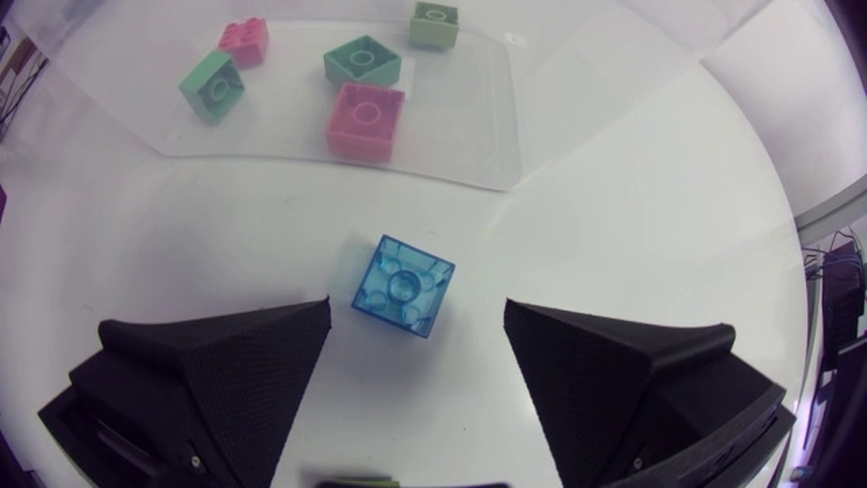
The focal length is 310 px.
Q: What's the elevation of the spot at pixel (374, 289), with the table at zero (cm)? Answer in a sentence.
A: Relative to the table, the height of the spot at pixel (374, 289) is 2 cm.
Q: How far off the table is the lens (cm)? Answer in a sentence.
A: The lens's height over the table is 14 cm.
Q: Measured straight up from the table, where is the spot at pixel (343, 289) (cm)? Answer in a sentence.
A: Measured up from the table, the spot at pixel (343, 289) is at 0 cm.
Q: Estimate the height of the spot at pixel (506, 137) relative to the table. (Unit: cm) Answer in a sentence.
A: Measured up from the table, the spot at pixel (506, 137) is at 0 cm.
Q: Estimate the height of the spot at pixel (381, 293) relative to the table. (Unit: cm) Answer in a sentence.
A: Relative to the table, the height of the spot at pixel (381, 293) is 2 cm.
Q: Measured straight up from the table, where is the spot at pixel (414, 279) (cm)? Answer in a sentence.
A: Relative to the table, the height of the spot at pixel (414, 279) is 2 cm.
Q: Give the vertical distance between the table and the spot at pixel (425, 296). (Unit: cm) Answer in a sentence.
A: Relative to the table, the height of the spot at pixel (425, 296) is 2 cm.
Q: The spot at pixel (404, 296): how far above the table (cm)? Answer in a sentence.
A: Relative to the table, the height of the spot at pixel (404, 296) is 2 cm.
